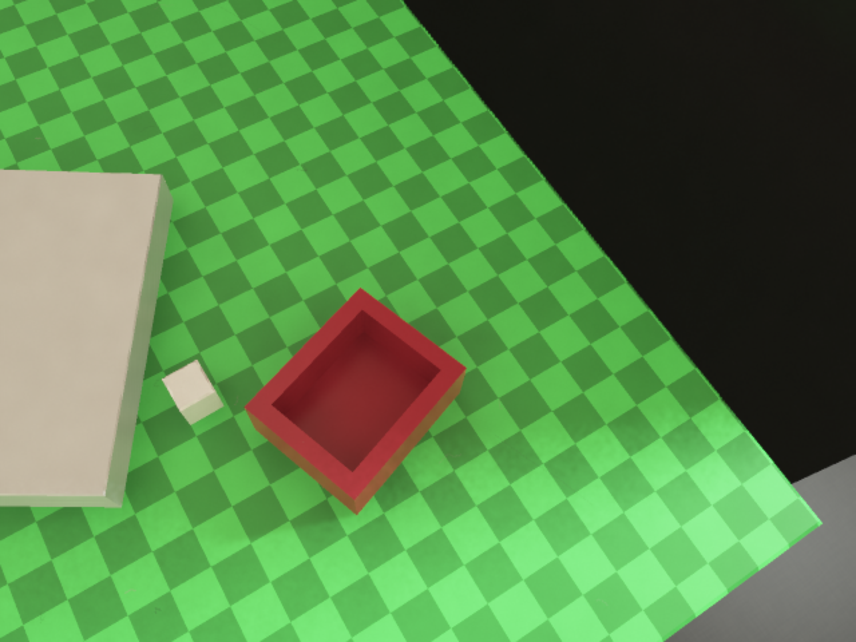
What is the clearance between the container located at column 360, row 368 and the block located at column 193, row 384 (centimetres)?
2.0 cm
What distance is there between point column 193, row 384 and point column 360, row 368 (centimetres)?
8.2 cm
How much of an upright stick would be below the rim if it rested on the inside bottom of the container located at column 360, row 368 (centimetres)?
2.7 cm
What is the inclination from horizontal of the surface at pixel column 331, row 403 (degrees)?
0 degrees
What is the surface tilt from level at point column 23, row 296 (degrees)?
0 degrees
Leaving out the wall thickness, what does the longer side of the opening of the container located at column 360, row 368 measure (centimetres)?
6.4 cm
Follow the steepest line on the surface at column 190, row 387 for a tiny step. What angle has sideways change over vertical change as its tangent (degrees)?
90 degrees
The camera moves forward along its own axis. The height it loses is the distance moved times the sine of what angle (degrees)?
65 degrees
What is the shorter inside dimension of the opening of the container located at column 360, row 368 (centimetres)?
5.0 cm
